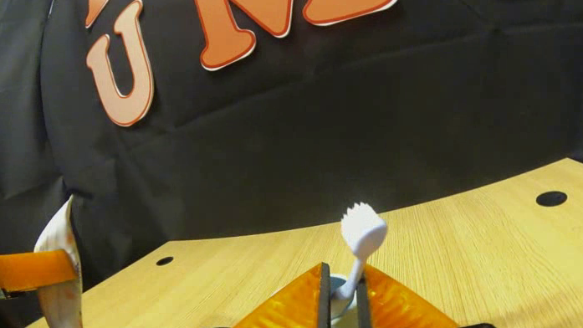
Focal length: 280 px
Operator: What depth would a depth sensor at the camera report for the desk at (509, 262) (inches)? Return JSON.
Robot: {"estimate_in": 8.2}
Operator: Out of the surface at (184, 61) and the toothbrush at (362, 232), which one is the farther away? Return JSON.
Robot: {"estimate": "surface at (184, 61)"}
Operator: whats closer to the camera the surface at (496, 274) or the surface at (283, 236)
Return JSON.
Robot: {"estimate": "surface at (496, 274)"}
